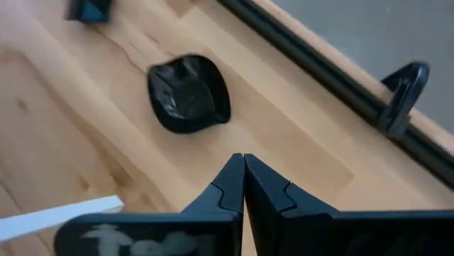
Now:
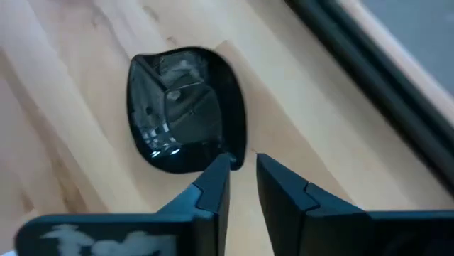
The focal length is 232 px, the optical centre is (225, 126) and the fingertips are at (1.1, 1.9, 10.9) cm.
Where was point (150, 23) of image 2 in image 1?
[152, 44]
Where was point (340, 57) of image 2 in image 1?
[285, 51]
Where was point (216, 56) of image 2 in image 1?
[203, 58]
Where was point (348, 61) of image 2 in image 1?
[291, 53]
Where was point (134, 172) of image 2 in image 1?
[159, 144]
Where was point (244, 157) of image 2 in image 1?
[230, 116]
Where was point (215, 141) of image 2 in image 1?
[211, 113]
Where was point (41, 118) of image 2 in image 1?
[83, 121]
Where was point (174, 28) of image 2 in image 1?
[168, 44]
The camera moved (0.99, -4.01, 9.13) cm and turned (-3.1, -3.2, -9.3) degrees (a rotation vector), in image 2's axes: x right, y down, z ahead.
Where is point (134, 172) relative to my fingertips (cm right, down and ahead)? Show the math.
Same point in image 1: (159, 144)
Lens distortion: small
Without the rotation = (159, 144) rotated by (3.1, 3.2, 9.3) degrees = (172, 122)
Disparity in y = 122 - 172 = -50 px
Pixels from centre = 122 - 126 = -4 px
Depth = (focal length × move down - pixels from centre × move ahead) / disparity = (232 × (-4.01) - (-4) × 9.13) / (-50) = (-930.32 - (-36.52)) / (-50) = -893.8 / (-50) = 17.9 cm
Right of the camera = (x - centre x) × depth / focal length = (134 - 225) × 17.9 / 232 = -7.0 cm
Down from the camera = (y - centre y) × depth / focal length = (172 - 126) × 17.9 / 232 = 3.5 cm
From the fingertips = (right, down, depth) - fingertips = (-7.0, 3.5, 17.9) - (1.1, 1.9, 10.9) = (-8.1, 1.6, 7.0) cm
Would closing now pinch that exact spot? no
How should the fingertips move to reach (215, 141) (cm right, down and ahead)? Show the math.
Same point in image 1: (211, 113)
Lens distortion: small
Without the rotation = (211, 113) rotated by (3.1, 3.2, 9.3) degrees = (227, 99)
Disparity in y = 99 - 141 = -42 px
Pixels from centre = 99 - 126 = -27 px
Depth = (focal length × move down - pixels from centre × move ahead) / disparity = (232 × (-4.01) - (-27) × 9.13) / (-42) = (-930.32 - (-246.51)) / (-42) = -683.81 / (-42) = 16.3 cm
Right of the camera = (x - centre x) × depth / focal length = (215 - 225) × 16.3 / 232 = -0.7 cm
Down from the camera = (y - centre y) × depth / focal length = (141 - 126) × 16.3 / 232 = 1.1 cm
From the fingertips = (right, down, depth) - fingertips = (-0.7, 1.1, 16.3) - (1.1, 1.9, 10.9) = (-1.8, -0.8, 5.4) cm
Would closing now pinch that exact spot? no
